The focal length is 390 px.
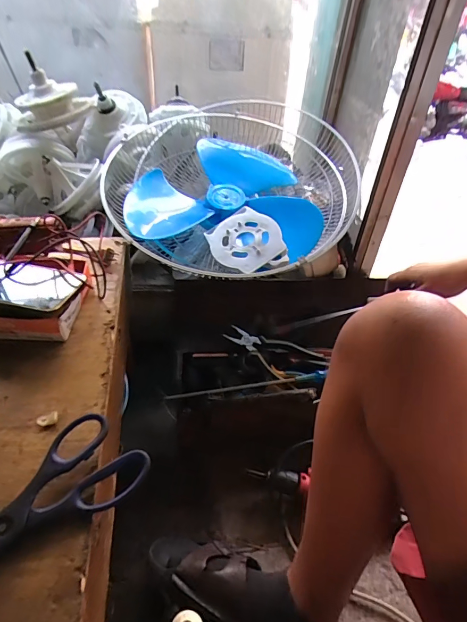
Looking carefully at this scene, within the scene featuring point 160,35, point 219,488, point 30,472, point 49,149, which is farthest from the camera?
point 160,35

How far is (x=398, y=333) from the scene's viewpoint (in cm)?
30.7

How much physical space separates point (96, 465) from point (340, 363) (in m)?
0.251

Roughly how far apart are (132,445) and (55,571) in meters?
0.402

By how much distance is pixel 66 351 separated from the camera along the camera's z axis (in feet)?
1.576

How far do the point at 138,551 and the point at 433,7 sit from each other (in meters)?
0.879

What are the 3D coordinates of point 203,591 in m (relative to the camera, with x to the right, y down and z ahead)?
(-0.038, 0.357, 0.494)

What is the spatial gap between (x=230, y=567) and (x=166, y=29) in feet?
3.393

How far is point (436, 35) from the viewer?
21.44 inches

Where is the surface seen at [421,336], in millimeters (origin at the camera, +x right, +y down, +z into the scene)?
(147, 20, 304)

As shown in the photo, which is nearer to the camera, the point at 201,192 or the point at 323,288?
the point at 323,288

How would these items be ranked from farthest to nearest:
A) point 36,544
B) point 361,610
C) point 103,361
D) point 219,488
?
point 219,488 > point 361,610 > point 103,361 > point 36,544

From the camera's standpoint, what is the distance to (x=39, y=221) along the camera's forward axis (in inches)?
22.51

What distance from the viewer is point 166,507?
0.635 meters

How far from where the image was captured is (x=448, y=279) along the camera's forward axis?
524 mm

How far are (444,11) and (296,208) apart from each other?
338mm

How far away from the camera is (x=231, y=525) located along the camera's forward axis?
0.641 metres

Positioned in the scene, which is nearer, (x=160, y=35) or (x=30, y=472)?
(x=30, y=472)

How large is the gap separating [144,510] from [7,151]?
28.24 inches

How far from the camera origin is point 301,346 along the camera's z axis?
753 mm

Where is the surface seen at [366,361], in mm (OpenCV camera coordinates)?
(111, 42, 322)

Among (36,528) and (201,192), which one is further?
(201,192)

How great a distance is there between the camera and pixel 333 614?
0.439 metres
